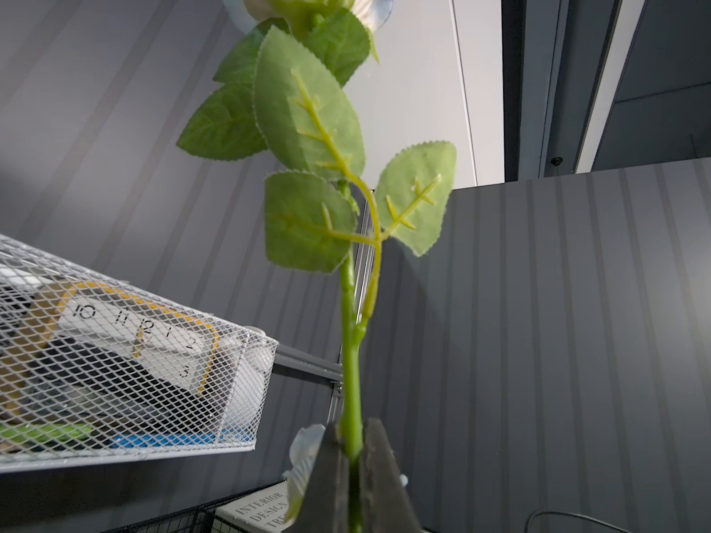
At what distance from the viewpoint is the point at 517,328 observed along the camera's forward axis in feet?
1.911

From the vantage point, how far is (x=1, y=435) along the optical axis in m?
0.157

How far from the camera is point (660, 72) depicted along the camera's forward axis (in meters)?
1.932

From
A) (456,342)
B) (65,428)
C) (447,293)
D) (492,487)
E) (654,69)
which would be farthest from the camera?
(654,69)

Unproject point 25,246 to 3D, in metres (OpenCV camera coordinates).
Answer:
(-0.261, -0.015, 0.230)

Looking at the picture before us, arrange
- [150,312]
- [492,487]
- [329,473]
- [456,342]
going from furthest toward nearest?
1. [456,342]
2. [492,487]
3. [150,312]
4. [329,473]

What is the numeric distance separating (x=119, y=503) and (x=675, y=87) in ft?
10.323

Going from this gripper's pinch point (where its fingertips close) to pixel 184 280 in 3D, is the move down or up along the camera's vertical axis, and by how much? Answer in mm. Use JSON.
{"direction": "up", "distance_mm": 35}

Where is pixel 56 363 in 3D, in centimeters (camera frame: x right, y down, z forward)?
(-20.4, 6.2, 19.9)

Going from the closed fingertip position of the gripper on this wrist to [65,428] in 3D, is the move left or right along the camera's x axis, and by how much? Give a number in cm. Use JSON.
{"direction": "left", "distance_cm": 17.7}

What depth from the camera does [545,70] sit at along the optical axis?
6.036 feet

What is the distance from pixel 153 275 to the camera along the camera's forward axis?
1.068 ft

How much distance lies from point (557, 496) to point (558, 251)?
398 millimetres

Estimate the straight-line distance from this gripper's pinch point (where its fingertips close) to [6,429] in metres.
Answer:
0.202

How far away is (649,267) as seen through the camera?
0.536 metres

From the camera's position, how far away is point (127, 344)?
247 mm

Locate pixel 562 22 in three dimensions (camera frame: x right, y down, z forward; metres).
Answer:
(1.121, -1.240, 1.643)

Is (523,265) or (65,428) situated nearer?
(65,428)

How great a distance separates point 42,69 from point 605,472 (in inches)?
32.02

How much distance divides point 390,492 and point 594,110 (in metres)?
2.092

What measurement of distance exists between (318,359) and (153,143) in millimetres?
428

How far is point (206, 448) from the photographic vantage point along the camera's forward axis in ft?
0.849

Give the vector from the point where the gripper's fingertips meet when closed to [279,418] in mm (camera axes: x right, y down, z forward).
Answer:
(-130, 196, 419)

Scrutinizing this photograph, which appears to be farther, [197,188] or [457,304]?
[457,304]

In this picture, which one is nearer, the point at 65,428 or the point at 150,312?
the point at 65,428

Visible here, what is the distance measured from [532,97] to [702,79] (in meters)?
0.996

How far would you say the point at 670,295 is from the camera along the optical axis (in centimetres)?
51.0
